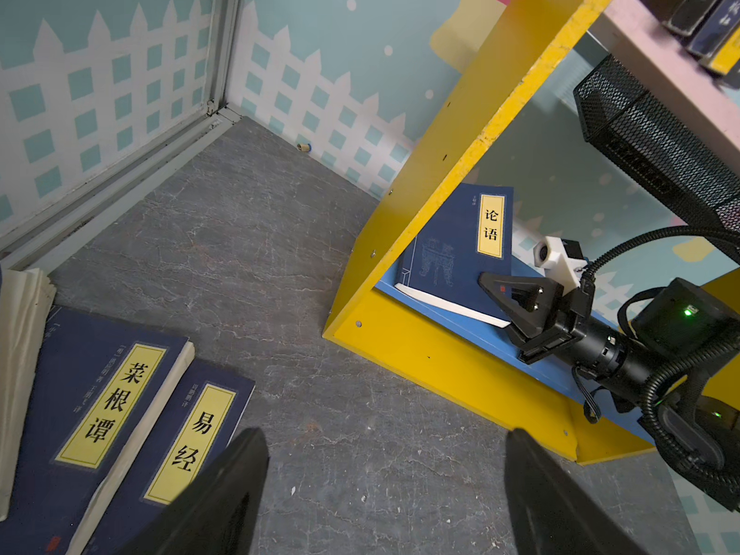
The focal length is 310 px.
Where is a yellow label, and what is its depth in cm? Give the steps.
Position in the image: (186, 456)
Opposite edges: (177, 438), (206, 454)
Span in pixels = √((206 − 177)² + (454 − 438)²) = 33 px
Actual span ≈ 3.0 cm
Distance from the camera = focal length × actual span ÷ span in pixels = 310 × 3.0 ÷ 33 = 28.2 cm
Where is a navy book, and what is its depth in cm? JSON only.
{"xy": [459, 247], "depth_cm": 37.6}
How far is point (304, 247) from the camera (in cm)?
49.7
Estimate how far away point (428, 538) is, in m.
0.36
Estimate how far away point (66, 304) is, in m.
0.30
